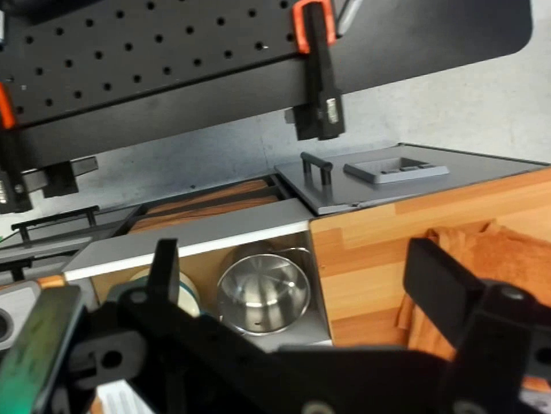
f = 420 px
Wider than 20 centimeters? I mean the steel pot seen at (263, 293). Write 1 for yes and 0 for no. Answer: 0
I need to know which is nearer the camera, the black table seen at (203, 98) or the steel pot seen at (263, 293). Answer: That's the black table.
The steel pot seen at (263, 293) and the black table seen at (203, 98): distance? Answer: roughly 34.2 centimeters
